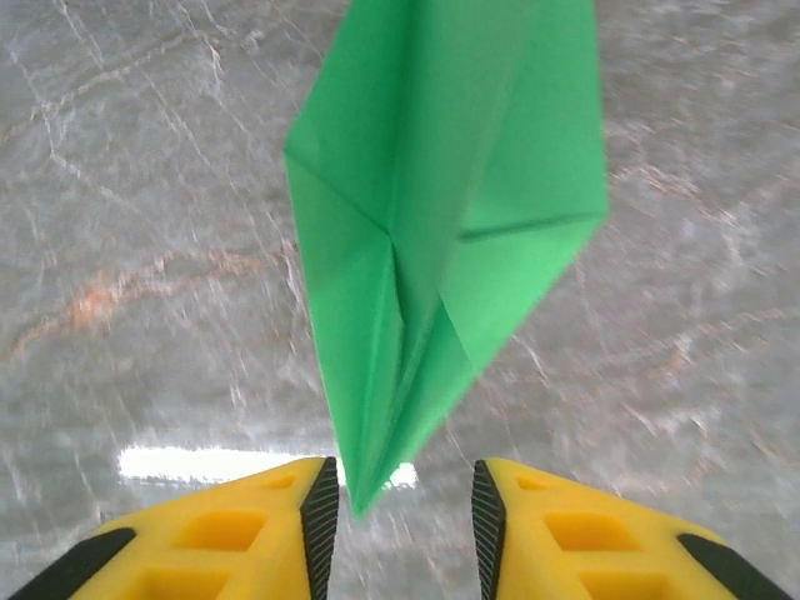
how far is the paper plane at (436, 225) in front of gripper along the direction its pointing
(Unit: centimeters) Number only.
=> 6.4
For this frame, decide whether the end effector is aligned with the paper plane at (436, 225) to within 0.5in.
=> nope
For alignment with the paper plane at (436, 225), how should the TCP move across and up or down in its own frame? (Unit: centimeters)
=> right: 0.9, then up: 3.0
